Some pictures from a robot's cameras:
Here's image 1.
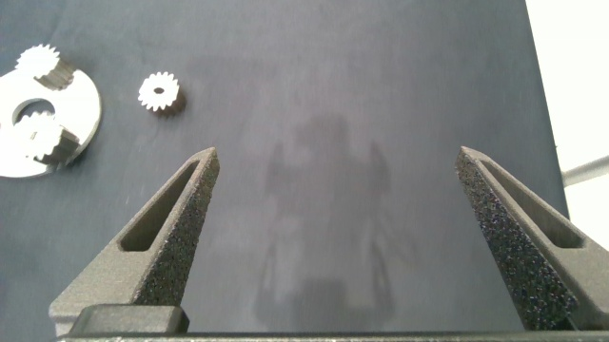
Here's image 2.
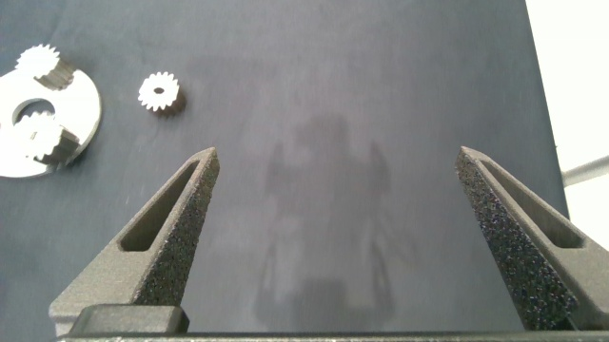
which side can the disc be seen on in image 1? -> left
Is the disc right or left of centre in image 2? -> left
